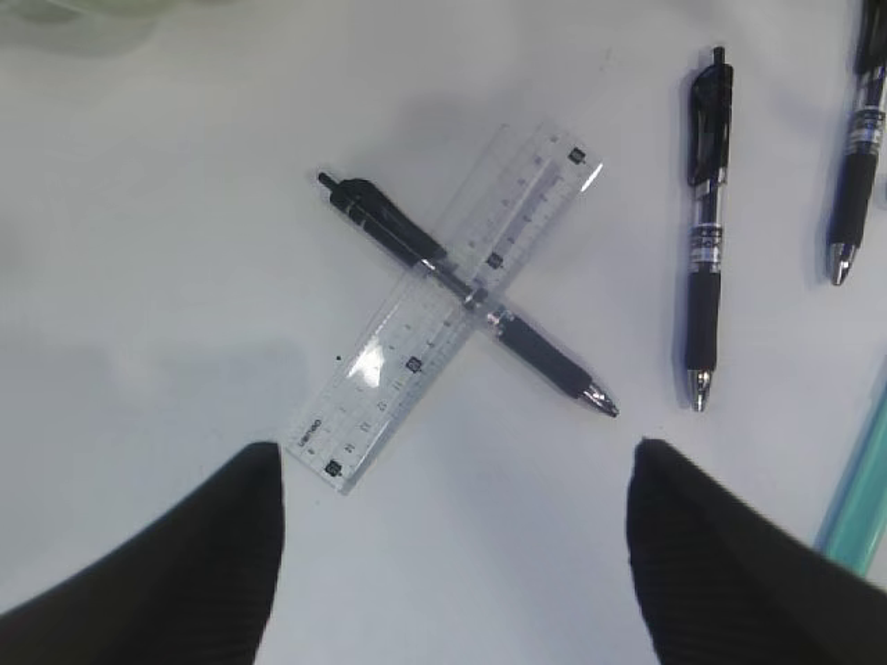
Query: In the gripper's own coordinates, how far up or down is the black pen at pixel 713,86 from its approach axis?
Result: The up/down move of the end effector in its own frame that lines it up with the black pen at pixel 713,86 is 2 inches up.
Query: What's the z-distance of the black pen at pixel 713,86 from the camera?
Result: 11 inches, roughly.
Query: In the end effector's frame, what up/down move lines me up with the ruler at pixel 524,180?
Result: In the gripper's own frame, the vertical correction needed to align with the ruler at pixel 524,180 is 1 inch up.
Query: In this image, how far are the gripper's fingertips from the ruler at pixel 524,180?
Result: The fingertips are 7 inches from the ruler at pixel 524,180.
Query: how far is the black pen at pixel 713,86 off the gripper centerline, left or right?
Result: Something like 4 inches to the right.
